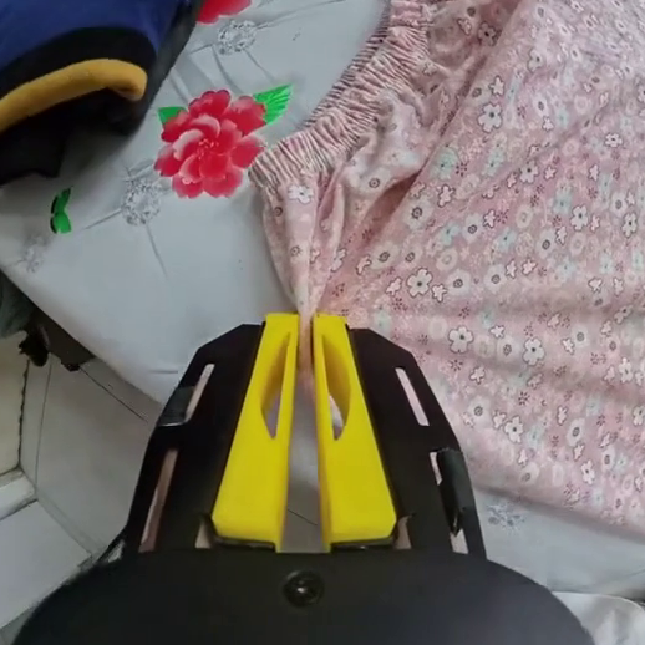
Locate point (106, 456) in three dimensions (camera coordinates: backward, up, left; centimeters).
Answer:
(-114.2, -52.0, 82.9)

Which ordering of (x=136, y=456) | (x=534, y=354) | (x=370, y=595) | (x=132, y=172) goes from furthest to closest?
(x=136, y=456) > (x=132, y=172) > (x=534, y=354) > (x=370, y=595)

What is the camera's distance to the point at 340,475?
0.071 meters

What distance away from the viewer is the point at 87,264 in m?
0.209

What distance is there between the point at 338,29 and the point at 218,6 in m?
0.100

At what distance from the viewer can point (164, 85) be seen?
0.660 ft

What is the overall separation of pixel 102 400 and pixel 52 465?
0.550m

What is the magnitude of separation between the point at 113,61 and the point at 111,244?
0.117m

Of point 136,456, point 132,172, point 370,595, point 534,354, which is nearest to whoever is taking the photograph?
point 370,595

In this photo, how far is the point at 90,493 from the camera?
118.0 centimetres

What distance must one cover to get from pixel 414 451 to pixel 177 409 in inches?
2.28

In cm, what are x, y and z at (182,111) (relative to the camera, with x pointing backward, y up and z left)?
(-19.8, 14.1, 9.3)

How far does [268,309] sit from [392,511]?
13.9 cm

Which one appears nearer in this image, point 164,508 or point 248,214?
point 164,508

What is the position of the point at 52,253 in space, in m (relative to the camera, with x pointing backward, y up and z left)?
(-0.216, 0.052, 0.205)

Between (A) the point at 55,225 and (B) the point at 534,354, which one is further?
(A) the point at 55,225

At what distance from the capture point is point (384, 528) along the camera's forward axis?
0.062 meters

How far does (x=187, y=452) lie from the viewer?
7.2 cm

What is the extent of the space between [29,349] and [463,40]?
1248mm

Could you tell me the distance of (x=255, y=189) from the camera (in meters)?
0.190

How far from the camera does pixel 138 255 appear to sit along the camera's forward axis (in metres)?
0.201

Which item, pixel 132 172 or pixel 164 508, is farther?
pixel 132 172

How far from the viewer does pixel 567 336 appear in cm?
16.5
